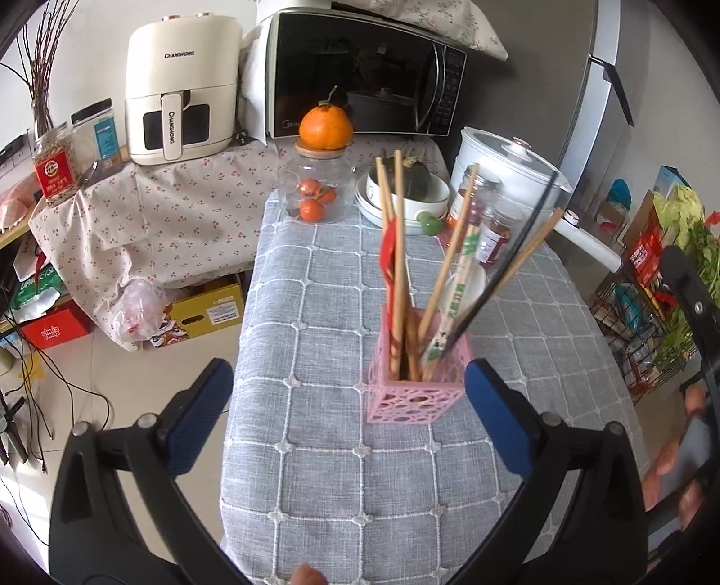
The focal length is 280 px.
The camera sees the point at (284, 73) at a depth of 34.8 cm.
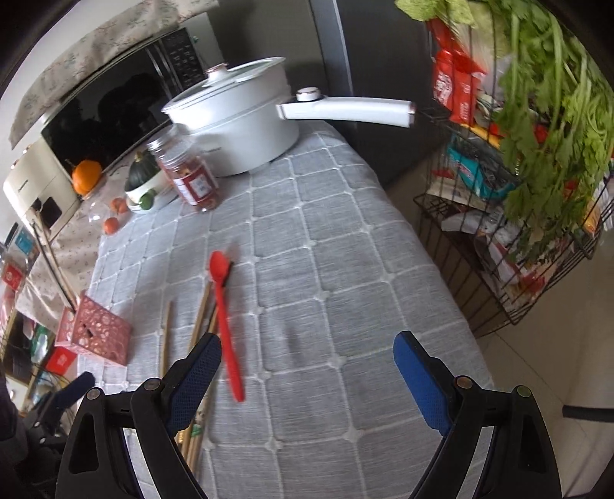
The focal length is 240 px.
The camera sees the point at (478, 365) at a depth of 16.4 cm.
